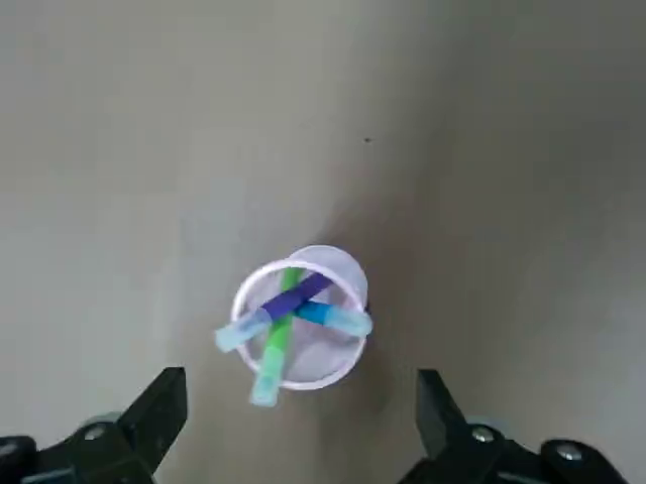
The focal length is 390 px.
Q: Does the end effector need a leftward or rightward shift to align with the blue pen at <355, 323>?
A: right
Q: remaining end effector advance to the blue pen at <355, 323>? Report lengths in millimeters. Just the number.
A: 92
